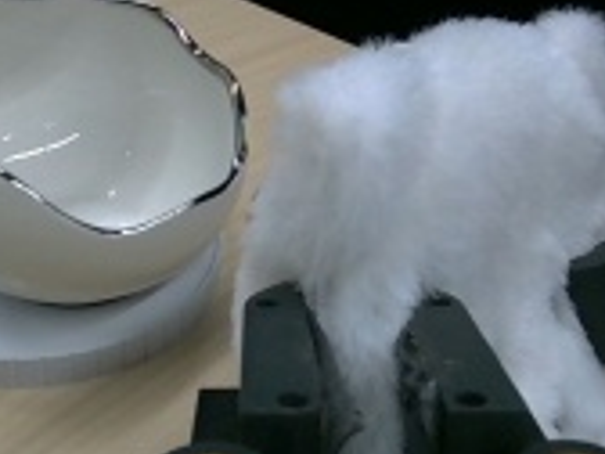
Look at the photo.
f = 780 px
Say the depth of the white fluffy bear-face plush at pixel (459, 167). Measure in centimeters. 12.4 cm
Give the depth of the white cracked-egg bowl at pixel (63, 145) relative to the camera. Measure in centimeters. 33.5 cm
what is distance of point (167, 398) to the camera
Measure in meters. 0.293 m
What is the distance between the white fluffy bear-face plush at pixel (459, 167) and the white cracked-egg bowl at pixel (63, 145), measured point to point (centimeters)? 24.8 cm
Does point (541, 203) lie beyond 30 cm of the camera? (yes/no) No
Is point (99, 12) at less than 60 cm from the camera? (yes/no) Yes
